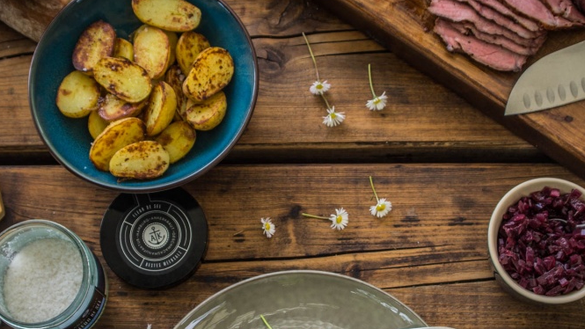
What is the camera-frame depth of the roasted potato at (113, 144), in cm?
67.5
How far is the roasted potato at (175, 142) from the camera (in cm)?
69.5
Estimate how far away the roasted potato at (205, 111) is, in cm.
69.1
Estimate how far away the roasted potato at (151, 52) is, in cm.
69.9
